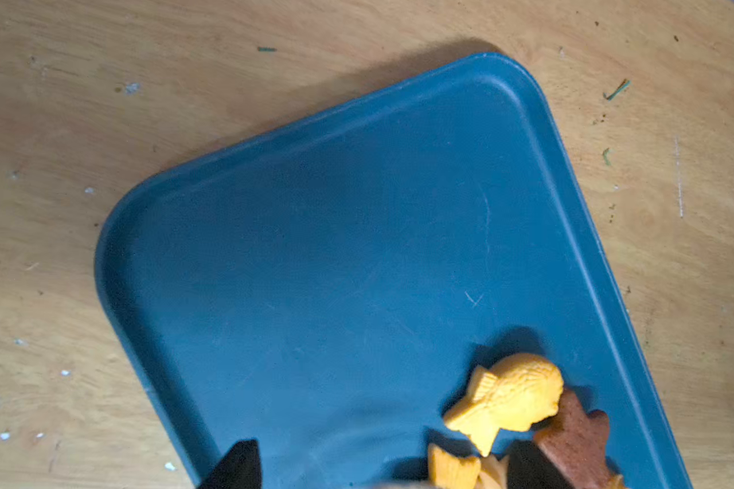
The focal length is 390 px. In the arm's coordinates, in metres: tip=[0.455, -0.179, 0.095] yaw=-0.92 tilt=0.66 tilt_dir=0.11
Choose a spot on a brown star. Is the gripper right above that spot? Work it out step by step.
Brown star: at (572, 440)
Where the gripper would land: (308, 381)
Error right in the picture ≈ 0.130 m
Error up in the picture ≈ -0.035 m
Picture right, in the arm's axes = (cos(yaw), sin(yaw)) = (cos(-0.92), sin(-0.92)) = (0.606, -0.796)
Picture up, in the arm's axes = (-sin(yaw), cos(yaw)) = (0.796, 0.606)
Move = error right · picture right + error up · picture up = 0.130 · (0.606, -0.796) + (-0.035) · (0.796, 0.606) = (0.051, -0.125) m
New position = tip + move = (0.455, -0.179) + (0.051, -0.125) = (0.506, -0.304) m
Length of the move = √(0.051² + (-0.125)²) = 0.135 m
Lined up (within 0.02 m)? 0.135 ≥ 0.02, so no
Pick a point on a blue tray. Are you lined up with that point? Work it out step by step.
Blue tray: at (373, 249)
Where the gripper would land: (308, 381)
Error right in the picture ≈ 0.030 m
Error up in the picture ≈ 0.055 m
Picture right, in the arm's axes = (cos(yaw), sin(yaw)) = (cos(-0.92), sin(-0.92)) = (0.606, -0.796)
Picture up, in the arm's axes = (-sin(yaw), cos(yaw)) = (0.796, 0.606)
Move = error right · picture right + error up · picture up = 0.030 · (0.606, -0.796) + 0.055 · (0.796, 0.606) = (0.062, 0.009) m
New position = tip + move = (0.455, -0.179) + (0.062, 0.009) = (0.517, -0.170) m
Length of the move = √(0.062² + 0.009²) = 0.063 m
Lined up (within 0.02 m)? 0.063 ≥ 0.02, so no
